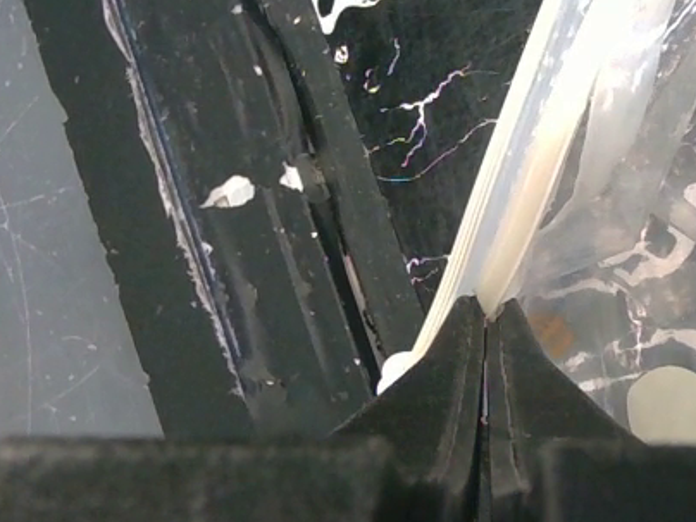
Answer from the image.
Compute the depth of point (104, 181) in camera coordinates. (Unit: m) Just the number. 0.374
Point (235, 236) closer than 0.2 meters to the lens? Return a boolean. false
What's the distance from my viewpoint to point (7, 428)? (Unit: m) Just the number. 0.445
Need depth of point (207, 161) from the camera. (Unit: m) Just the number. 0.339
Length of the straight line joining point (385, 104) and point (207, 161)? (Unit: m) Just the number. 0.095
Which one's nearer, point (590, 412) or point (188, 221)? point (590, 412)
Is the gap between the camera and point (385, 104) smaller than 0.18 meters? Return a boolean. false
